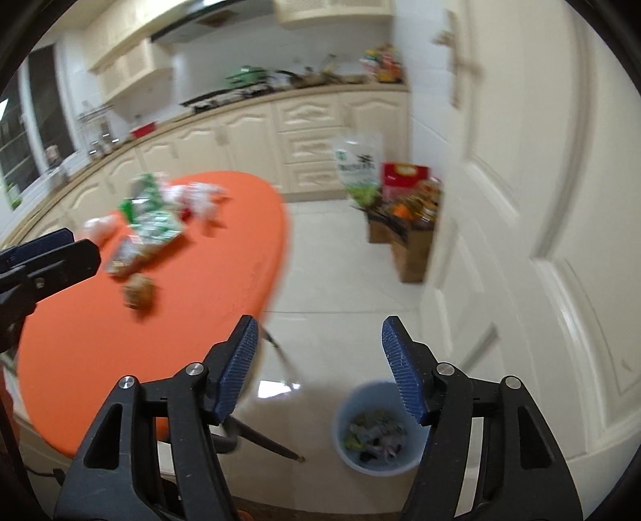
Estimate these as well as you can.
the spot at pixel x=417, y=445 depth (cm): 48.1
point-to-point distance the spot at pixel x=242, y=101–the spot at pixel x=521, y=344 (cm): 171.6
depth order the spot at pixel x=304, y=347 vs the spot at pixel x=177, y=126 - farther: spot at pixel x=177, y=126
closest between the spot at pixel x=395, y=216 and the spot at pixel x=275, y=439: spot at pixel x=275, y=439
